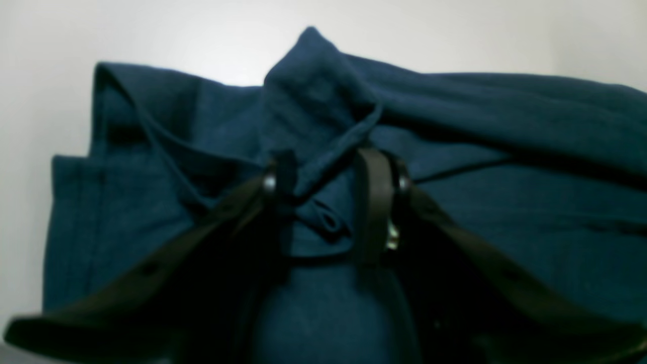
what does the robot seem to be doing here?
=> handling or folding fabric
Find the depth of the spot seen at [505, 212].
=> around 5.4 inches
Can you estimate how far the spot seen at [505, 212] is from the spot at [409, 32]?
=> around 4.2 inches
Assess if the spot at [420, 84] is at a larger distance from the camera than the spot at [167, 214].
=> yes
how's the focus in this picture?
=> it's a bit soft overall, and the gripper up close is blurry.
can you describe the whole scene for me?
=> a dark teal-blue piece of fabric lies rumpled and folded over itself on a pale, plain surface. two black gripper fingers reach in from the bottom and meet near the middle, right at the bunched-up folds.
